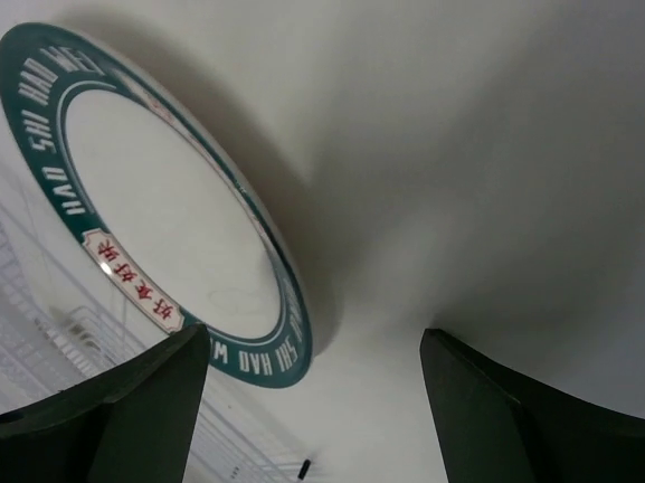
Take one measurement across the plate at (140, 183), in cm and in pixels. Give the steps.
Physical span ≈ 16.5 cm
Opposite edges: (12, 29), (300, 379)
Apparent span = √((300 - 12)² + (379 - 29)²) = 453 px
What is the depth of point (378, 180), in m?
0.119
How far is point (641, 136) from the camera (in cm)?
7.7
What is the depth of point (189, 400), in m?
0.127
